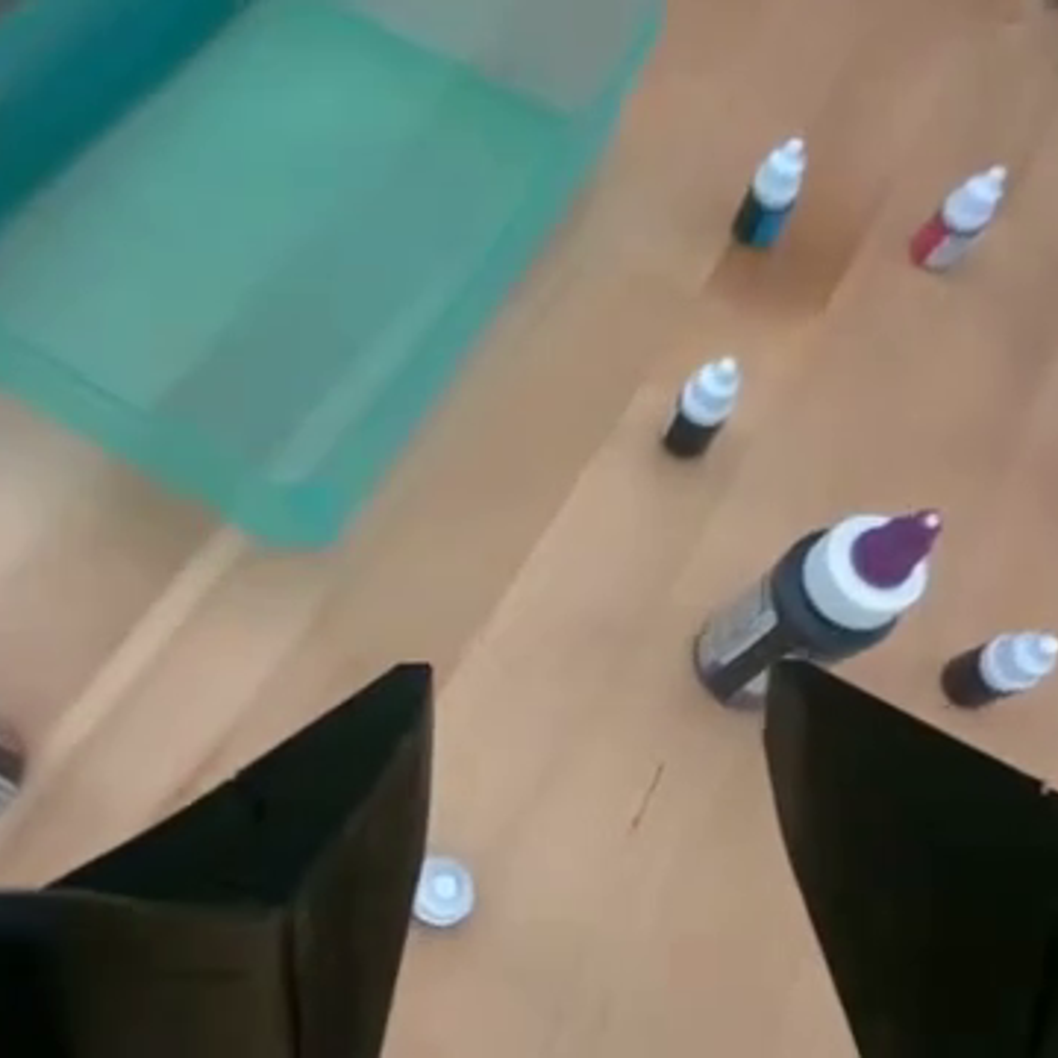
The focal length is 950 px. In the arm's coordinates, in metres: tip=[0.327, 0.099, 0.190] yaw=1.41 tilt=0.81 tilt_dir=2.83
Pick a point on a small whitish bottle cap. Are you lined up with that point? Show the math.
Small whitish bottle cap: at (442, 894)
Going straight down, the gripper lands at: (424, 877)
Error right in the image ~ 0.005 m
Error up in the image ~ -0.004 m
Image right, in the arm's axes = (cos(yaw), sin(yaw)) = (cos(1.41), sin(1.41)) = (0.160, 0.987)
Image up, in the arm's axes = (-sin(yaw), cos(yaw)) = (-0.987, 0.160)
Move = error right * image right + error up * image up = 0.005 * (0.160, 0.987) + (-0.004) * (-0.987, 0.160) = (0.005, 0.004) m
Goal = tip + move = (0.327, 0.099) + (0.005, 0.004) = (0.332, 0.103) m
Distance to move = sqrt(0.005**2 + 0.004**2) = 0.006 m
Lined up (within 0.02 m)? 0.006 < 0.02, so yes
